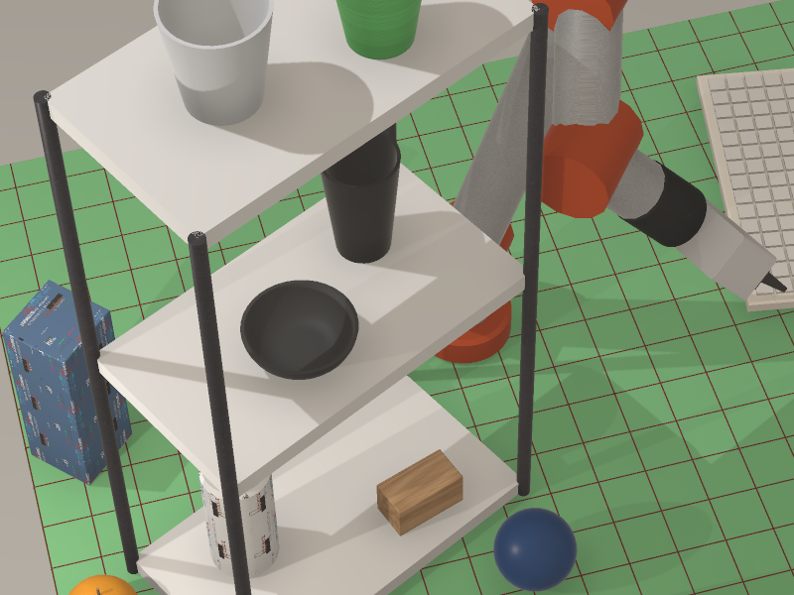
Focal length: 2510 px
Depth estimate for the ball at (535, 549), please. In centimetres, please. Reply in plain English.
Estimated at 217 cm.

How far away from the viewer does the bowl at (299, 329) sit, in centimetres? Reply in plain English.
I'd say 200 cm.

Which is more close to camera, the surface at (208, 356) or the surface at (544, 523)? Reply in plain English.
Looks like the surface at (208, 356).

Find how much deeper the surface at (405, 395) is than the cup at (363, 198) in this image. In centimetres, please. Reply in plain English.
37 cm farther.

Camera distance of the surface at (348, 575), in centimetres? Reply in plain English.
That's 221 cm.

Which is at less depth: the surface at (733, 556) or the surface at (529, 155)? Reply in plain English.
The surface at (529, 155) is closer to the camera.

Report the depth value at the surface at (791, 153). In centimetres, please. Reply in plain English.
It's 251 cm away.

So how far is the ball at (535, 549) from the cup at (363, 198), in centimetres? Reply in plain English.
About 39 cm.

